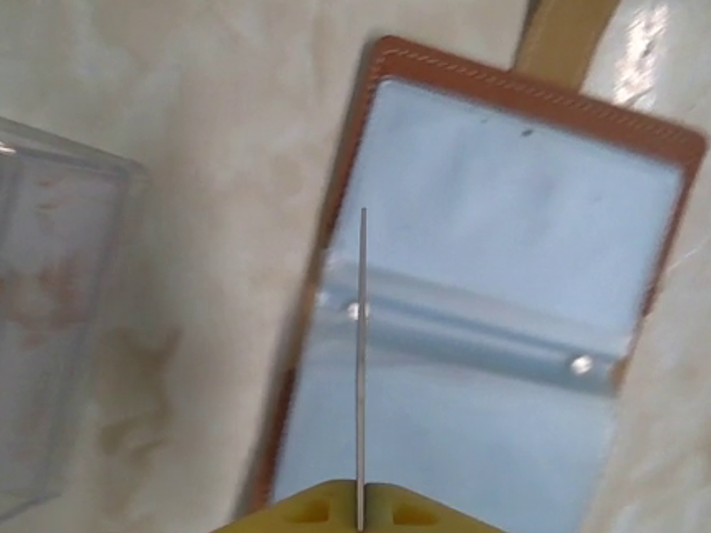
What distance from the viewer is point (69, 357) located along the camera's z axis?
189 millimetres

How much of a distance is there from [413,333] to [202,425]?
71 millimetres

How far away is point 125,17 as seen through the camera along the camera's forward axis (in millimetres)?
181

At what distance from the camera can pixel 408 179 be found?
183mm

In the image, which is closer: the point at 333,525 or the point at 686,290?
the point at 333,525

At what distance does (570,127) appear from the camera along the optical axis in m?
0.189

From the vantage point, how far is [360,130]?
18.6 centimetres

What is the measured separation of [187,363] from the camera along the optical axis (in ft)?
0.644

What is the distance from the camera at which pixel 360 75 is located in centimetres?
18.9

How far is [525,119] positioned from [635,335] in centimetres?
7.5

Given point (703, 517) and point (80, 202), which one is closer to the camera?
point (80, 202)

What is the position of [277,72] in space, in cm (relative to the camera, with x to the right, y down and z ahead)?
(-2.2, -5.5, 18.7)

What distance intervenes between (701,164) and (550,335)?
0.070m

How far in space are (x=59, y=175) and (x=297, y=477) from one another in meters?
0.109

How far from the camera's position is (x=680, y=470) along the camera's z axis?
216mm

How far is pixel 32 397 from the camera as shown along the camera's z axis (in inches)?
7.15

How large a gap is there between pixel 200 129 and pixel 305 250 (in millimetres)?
46

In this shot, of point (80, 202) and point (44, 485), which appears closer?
point (80, 202)

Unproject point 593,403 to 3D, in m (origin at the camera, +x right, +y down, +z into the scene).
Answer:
(0.071, 0.041, 0.194)

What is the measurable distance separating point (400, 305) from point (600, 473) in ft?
0.269

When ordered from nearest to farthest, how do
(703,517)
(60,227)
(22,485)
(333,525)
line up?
(333,525) < (60,227) < (22,485) < (703,517)

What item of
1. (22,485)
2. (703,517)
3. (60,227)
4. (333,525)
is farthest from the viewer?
(703,517)

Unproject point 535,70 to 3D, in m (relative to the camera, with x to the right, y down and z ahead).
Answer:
(0.053, -0.057, 0.192)
